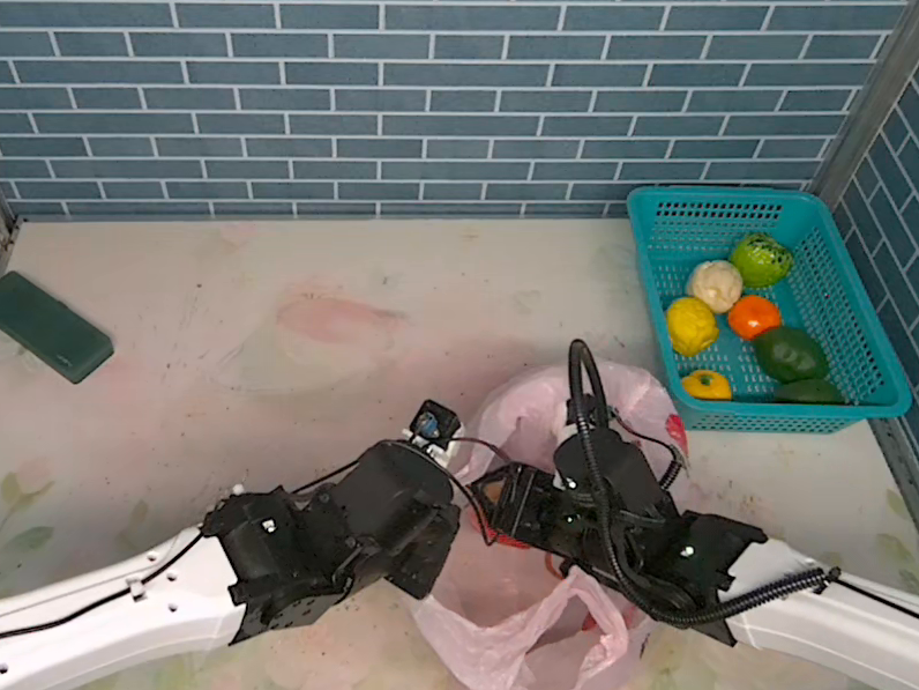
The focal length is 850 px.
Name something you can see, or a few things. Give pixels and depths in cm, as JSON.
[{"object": "green rectangular box", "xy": [37, 324], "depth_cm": 112.1}]
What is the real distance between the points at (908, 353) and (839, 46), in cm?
39.2
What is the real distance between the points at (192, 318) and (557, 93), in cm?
56.4
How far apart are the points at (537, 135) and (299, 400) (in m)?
0.486
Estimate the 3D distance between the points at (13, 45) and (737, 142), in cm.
96.4
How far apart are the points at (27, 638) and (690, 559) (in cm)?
44.8
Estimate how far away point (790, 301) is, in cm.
113.9
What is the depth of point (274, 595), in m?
0.527
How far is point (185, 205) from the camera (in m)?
1.271
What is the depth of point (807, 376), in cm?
102.6
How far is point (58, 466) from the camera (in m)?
0.991
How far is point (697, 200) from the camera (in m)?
1.147
